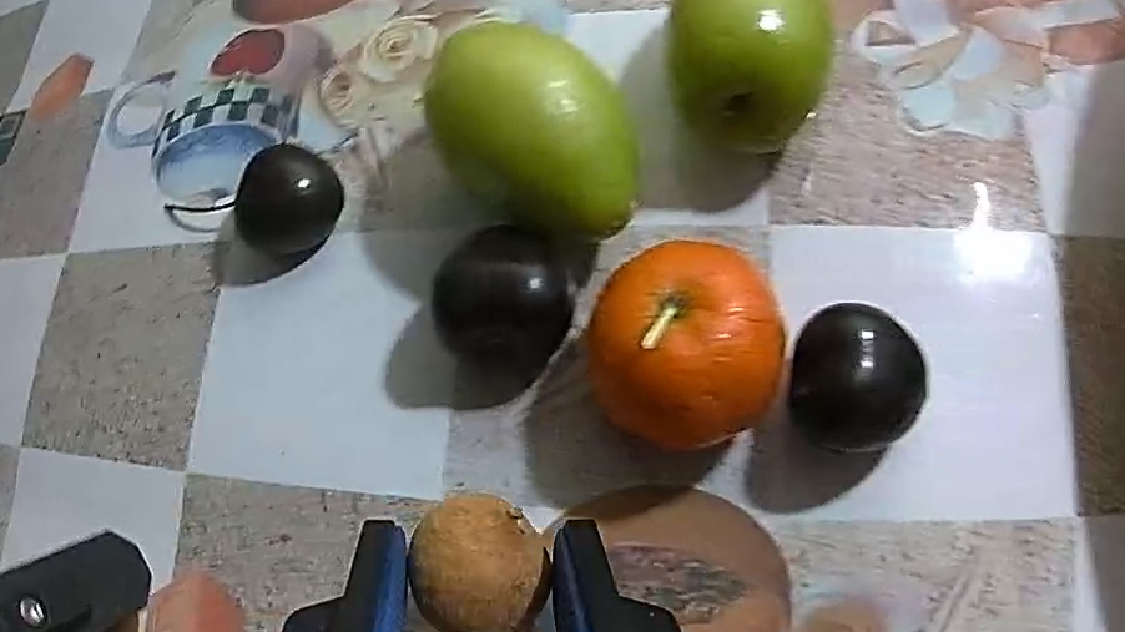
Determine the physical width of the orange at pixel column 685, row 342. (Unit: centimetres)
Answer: roughly 3.4 centimetres
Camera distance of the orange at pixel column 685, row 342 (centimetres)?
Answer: roughly 12.1 centimetres
